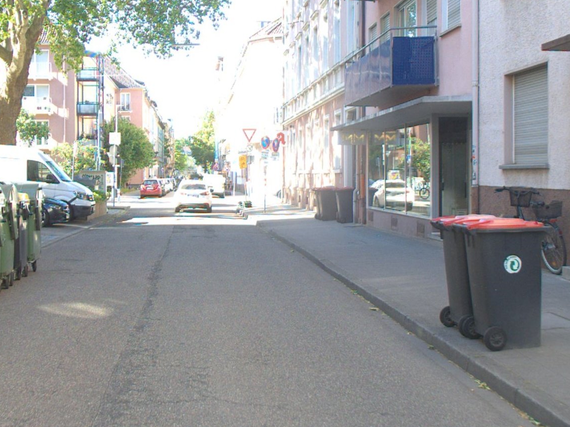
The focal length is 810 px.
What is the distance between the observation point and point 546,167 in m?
11.9

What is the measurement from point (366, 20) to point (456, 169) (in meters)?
6.91

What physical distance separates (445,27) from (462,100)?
2561mm

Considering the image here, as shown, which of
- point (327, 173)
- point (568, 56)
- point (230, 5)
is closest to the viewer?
point (568, 56)

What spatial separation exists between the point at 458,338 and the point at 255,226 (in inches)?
797

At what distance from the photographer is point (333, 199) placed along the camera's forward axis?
27.3m

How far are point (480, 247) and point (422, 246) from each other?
9205 mm

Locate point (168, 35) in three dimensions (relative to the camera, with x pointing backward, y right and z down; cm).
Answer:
(-3883, -566, -829)

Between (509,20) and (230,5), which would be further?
(230,5)

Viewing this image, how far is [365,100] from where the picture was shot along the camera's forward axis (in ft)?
66.9

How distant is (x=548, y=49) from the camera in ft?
35.4

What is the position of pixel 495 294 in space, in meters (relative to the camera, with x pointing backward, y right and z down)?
(-7.14, 1.79, 0.66)

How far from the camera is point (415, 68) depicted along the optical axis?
16900 millimetres

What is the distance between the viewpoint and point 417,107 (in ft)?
51.1

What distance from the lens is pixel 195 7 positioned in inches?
1343

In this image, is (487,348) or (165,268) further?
(165,268)

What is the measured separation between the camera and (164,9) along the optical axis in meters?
34.3

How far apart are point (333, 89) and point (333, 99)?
546 millimetres

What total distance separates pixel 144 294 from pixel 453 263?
185 inches

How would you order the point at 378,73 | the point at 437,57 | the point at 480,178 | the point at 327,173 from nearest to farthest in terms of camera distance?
the point at 480,178
the point at 437,57
the point at 378,73
the point at 327,173

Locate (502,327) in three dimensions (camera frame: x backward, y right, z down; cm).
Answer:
(-710, 184, 92)

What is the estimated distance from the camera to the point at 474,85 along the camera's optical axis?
48.4 feet

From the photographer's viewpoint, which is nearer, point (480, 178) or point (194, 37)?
point (480, 178)
